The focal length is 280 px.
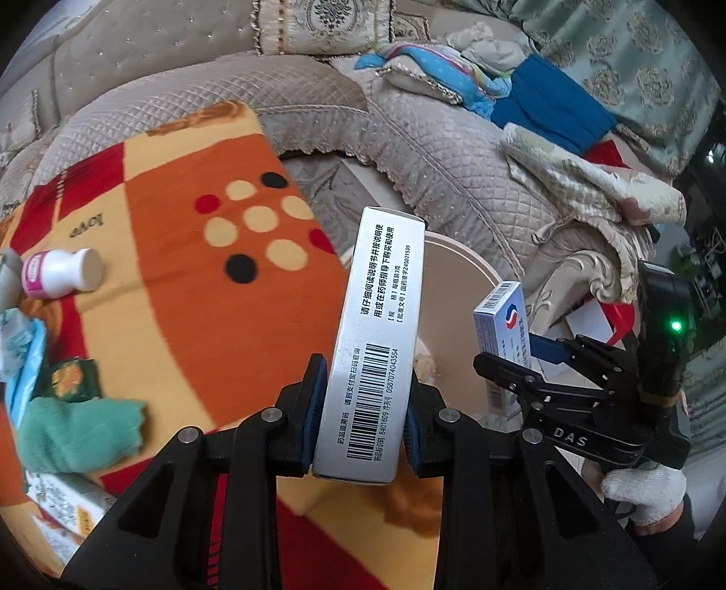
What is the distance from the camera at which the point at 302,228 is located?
251 mm

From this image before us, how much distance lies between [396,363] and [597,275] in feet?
1.97

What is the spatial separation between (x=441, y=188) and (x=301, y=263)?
0.66 meters

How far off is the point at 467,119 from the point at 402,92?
269 millimetres

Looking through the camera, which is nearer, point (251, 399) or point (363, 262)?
point (363, 262)

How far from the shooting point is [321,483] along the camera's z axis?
15.3cm

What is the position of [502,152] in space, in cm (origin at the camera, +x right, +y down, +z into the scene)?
(39.0, -39.5, 61.9)

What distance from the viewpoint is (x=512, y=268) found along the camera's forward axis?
2.007 ft

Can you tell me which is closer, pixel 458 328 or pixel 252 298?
pixel 252 298

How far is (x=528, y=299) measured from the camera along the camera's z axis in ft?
2.10

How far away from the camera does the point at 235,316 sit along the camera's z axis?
0.20 metres

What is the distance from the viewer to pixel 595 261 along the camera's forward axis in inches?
16.98

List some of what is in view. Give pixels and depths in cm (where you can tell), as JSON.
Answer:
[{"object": "green cloth", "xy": [82, 431]}, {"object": "long silver-white cardboard medicine box", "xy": [376, 345], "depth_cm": 9.8}, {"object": "small white bottle", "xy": [64, 275]}]

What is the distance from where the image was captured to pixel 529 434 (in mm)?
66

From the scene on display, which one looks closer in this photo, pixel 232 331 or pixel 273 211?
pixel 232 331

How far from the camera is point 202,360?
6.95 inches

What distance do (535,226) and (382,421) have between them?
0.66 m

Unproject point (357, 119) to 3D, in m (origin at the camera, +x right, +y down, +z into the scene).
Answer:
(-0.007, -0.686, 0.930)
